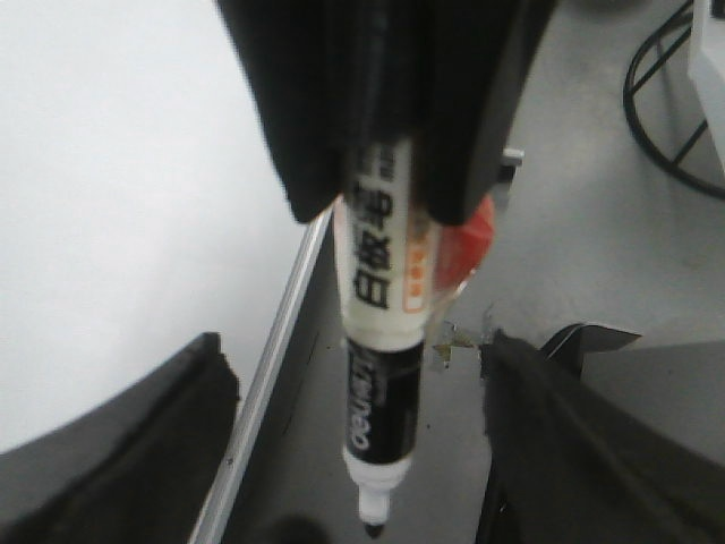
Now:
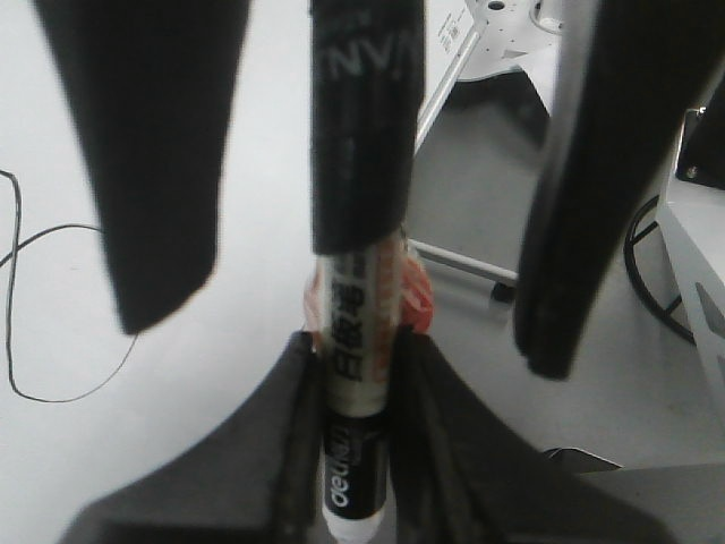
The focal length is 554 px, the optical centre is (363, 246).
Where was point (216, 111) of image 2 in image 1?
moved
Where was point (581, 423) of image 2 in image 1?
[596, 294]
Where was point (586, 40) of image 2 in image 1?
moved
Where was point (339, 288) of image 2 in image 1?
moved
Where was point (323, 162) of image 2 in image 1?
moved
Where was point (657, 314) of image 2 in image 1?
[664, 167]
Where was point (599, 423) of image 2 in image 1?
[614, 291]
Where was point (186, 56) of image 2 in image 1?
moved
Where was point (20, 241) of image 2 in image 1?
out of view
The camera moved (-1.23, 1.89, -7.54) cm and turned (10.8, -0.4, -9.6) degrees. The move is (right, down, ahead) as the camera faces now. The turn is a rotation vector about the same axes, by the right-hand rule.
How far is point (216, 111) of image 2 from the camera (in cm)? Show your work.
In image 1: it moved, so can't triangulate
Depth by eye ≈ 9.0 cm
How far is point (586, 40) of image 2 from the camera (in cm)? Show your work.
In image 1: it moved, so can't triangulate
Depth by eye ≈ 7.5 cm
